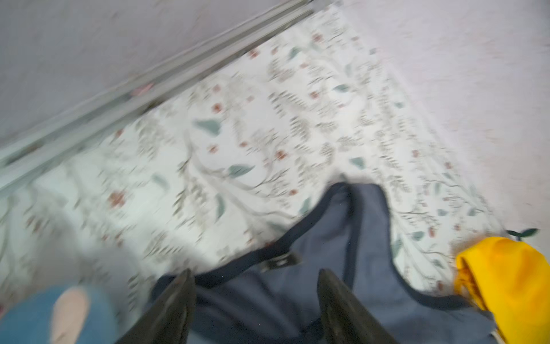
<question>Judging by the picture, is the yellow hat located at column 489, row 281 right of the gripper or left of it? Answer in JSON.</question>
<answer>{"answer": "right"}</answer>
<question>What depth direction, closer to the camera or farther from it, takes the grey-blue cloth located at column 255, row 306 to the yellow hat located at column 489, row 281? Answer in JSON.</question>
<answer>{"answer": "farther"}</answer>
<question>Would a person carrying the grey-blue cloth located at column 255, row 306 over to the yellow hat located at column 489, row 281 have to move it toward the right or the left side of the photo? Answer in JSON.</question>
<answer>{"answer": "right"}</answer>
